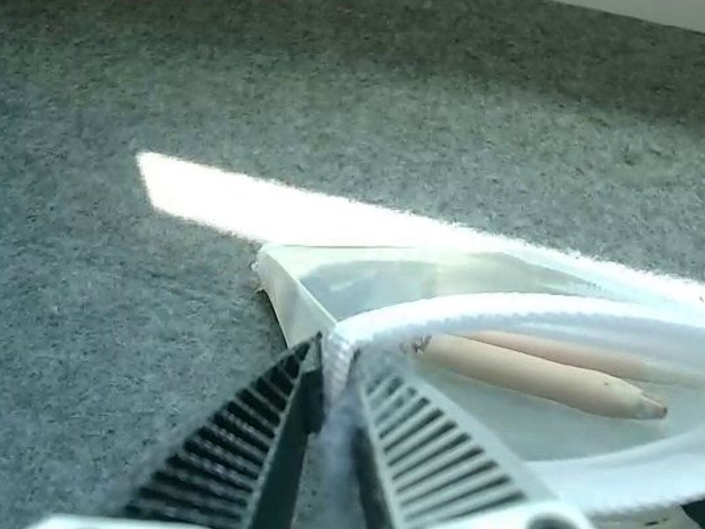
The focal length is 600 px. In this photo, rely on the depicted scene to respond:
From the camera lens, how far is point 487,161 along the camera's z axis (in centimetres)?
36.6

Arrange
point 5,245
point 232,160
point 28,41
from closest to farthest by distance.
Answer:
point 5,245
point 232,160
point 28,41

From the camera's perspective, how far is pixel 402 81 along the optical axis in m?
0.40

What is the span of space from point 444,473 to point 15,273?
29.0 centimetres

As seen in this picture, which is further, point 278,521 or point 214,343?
point 214,343

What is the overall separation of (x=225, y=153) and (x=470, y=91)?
165 millimetres

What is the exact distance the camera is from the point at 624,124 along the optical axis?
38.9 centimetres

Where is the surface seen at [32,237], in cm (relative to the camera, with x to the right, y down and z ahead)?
(-17.0, -1.5, 32.1)

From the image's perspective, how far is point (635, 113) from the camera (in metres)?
0.39

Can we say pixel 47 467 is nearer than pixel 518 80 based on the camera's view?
Yes

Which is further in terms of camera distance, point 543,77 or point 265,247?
point 543,77

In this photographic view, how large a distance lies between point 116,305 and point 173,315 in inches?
1.16

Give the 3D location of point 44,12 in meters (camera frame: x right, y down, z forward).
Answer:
(-0.210, -0.172, 0.409)

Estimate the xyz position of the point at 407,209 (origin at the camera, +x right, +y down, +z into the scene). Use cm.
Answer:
(3.2, -3.2, 34.5)

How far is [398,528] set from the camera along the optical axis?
8.0 centimetres

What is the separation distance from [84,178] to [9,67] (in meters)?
0.11

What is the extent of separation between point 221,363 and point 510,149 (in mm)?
216

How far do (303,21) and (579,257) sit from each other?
24.5 centimetres

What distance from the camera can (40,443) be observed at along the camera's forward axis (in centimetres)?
26.9

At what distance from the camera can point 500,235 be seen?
339mm

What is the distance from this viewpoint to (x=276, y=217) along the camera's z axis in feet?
1.10

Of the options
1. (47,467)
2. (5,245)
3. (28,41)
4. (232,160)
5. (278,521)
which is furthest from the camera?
(28,41)

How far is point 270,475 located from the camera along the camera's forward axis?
0.10 meters
